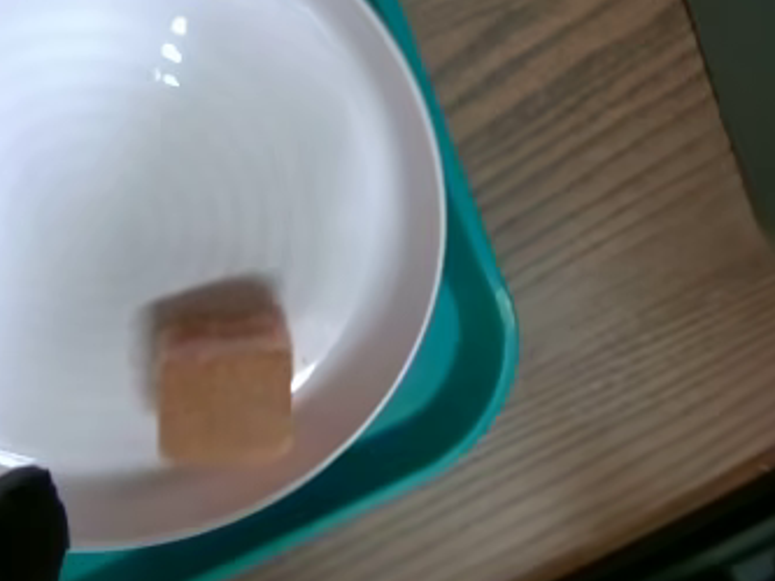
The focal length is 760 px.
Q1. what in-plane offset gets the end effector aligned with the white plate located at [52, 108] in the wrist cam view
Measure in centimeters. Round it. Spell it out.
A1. left ten centimetres; up two centimetres

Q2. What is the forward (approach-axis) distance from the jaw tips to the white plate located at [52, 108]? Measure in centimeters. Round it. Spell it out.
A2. twelve centimetres

